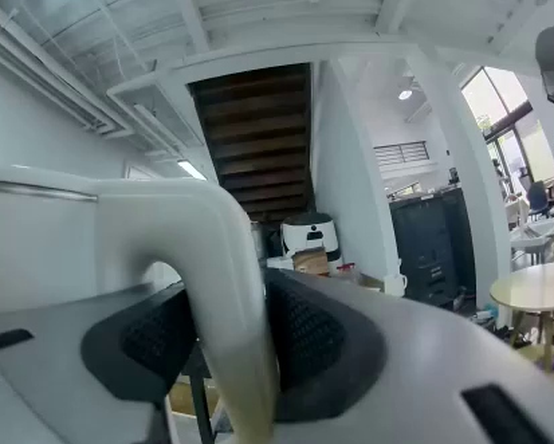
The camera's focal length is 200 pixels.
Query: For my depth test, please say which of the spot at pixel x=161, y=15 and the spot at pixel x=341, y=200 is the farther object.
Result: spot at pixel x=341, y=200
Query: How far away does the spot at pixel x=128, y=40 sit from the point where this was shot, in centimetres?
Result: 88
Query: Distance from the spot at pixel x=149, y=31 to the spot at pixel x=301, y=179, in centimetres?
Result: 256
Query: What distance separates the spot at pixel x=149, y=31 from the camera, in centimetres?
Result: 102
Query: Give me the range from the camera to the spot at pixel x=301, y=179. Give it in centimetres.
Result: 293
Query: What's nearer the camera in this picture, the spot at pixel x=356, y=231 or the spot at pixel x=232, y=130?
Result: spot at pixel x=356, y=231
